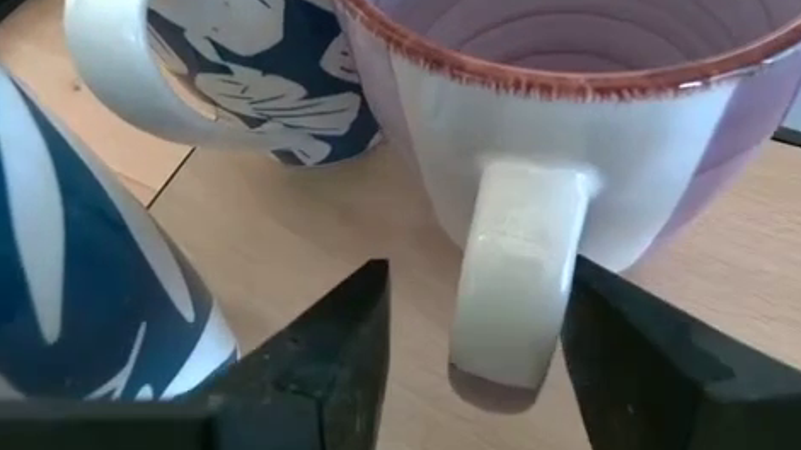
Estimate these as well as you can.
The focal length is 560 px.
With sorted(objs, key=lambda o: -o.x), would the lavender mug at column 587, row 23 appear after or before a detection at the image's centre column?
before
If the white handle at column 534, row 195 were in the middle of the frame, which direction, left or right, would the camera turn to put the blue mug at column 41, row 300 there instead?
left
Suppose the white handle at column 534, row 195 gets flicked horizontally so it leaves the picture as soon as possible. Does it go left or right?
right
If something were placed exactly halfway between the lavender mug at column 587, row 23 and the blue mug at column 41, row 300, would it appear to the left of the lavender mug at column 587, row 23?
yes
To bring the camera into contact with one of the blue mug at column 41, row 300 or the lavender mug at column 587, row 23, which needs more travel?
the lavender mug
